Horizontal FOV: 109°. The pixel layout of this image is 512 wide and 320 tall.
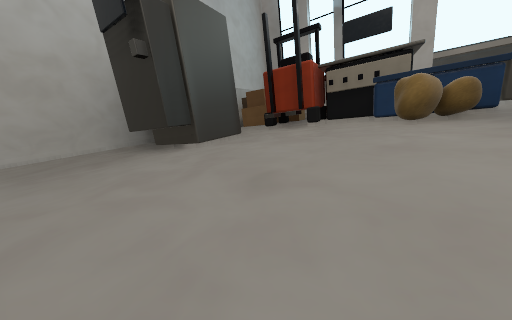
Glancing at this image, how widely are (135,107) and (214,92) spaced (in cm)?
102.0

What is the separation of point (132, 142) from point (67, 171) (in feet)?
7.128

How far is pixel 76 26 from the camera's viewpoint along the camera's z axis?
278.1 cm

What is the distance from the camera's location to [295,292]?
10.14 inches

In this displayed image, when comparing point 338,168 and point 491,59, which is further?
point 491,59

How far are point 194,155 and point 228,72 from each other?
1908 millimetres

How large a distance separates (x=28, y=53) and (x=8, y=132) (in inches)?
41.53

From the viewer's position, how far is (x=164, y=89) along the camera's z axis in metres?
2.051

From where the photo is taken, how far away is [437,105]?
2.080 metres

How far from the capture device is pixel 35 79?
244.8 cm

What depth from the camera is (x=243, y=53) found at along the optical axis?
644.7 cm

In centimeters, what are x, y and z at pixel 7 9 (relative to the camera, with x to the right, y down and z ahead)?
(-303.1, -183.5, 225.1)

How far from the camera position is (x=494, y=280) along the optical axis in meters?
0.241

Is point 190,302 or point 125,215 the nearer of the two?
point 190,302

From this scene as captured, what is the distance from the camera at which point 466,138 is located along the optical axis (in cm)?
99.2

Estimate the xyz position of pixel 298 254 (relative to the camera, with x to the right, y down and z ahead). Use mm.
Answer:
(75, 167, 326)

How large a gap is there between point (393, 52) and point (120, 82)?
426.9 centimetres

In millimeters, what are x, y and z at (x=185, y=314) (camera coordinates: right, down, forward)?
(-94, 206, 246)

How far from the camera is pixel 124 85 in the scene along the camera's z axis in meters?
2.325

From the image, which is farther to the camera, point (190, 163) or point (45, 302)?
point (190, 163)

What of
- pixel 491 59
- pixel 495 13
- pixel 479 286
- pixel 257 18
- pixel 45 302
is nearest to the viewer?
pixel 479 286

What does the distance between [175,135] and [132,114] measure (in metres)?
0.569

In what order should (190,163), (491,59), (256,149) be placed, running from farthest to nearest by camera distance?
(491,59) → (256,149) → (190,163)
